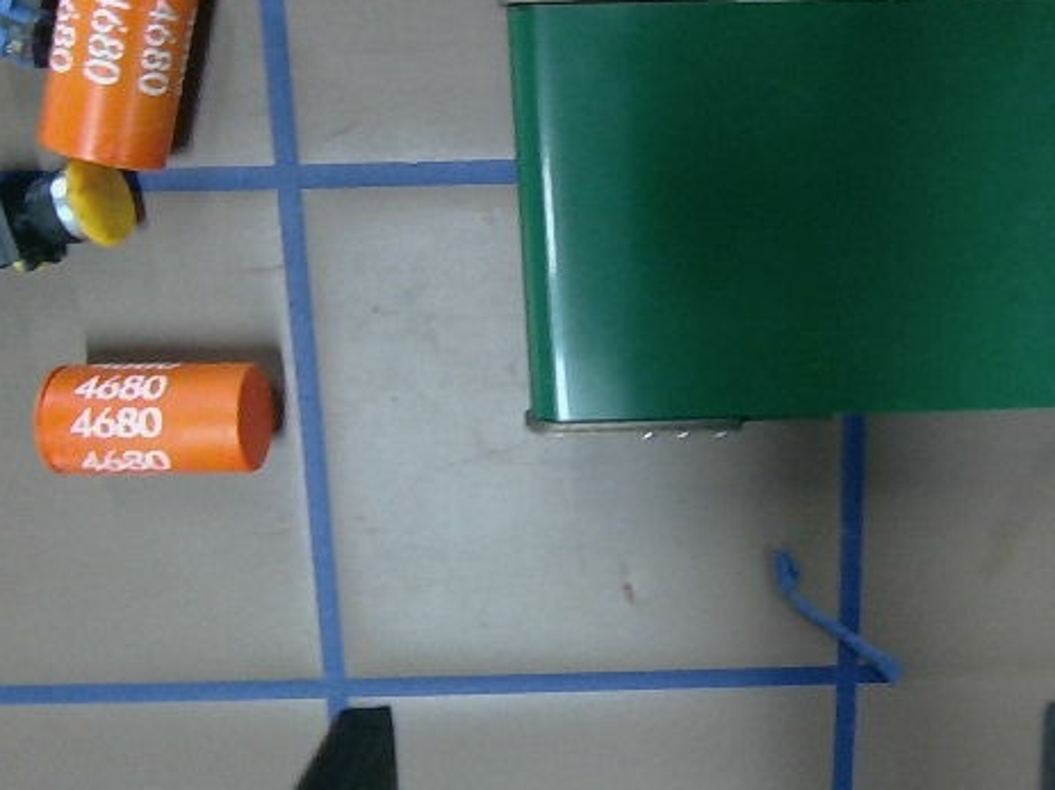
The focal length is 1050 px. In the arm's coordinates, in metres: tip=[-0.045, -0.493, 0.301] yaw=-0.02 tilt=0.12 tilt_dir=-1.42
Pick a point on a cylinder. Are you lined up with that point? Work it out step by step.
Cylinder: at (162, 415)
Where the gripper would land: (662, 353)
Error right in the picture ≈ -0.197 m
Error up in the picture ≈ -0.031 m
Picture right, in the arm's axes = (cos(yaw), sin(yaw)) = (cos(-0.02), sin(-0.02)) = (1.000, -0.020)
Picture up, in the arm's axes = (-sin(yaw), cos(yaw)) = (0.020, 1.000)
Move = error right × picture right + error up × picture up = -0.197 × (1.000, -0.020) + (-0.031) × (0.020, 1.000) = (-0.198, -0.027) m
Goal = tip + move = (-0.045, -0.493) + (-0.198, -0.027) = (-0.243, -0.520) m
Distance to move = √((-0.198)² + (-0.027)²) = 0.200 m
Lined up (within 0.02 m)? 0.200 ≥ 0.02, so no
